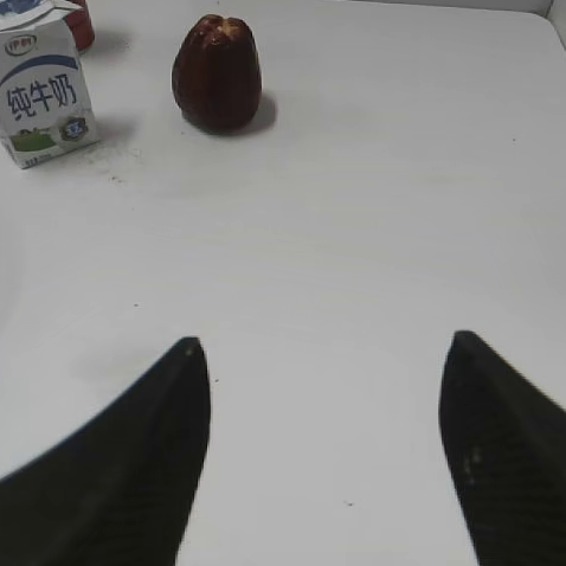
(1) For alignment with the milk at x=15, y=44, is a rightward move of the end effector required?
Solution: No.
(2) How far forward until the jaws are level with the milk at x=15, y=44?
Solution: Approximately 31.5 centimeters.
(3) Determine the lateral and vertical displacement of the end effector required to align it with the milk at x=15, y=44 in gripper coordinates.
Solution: 20.0 centimeters to the left; 4.3 centimeters up.
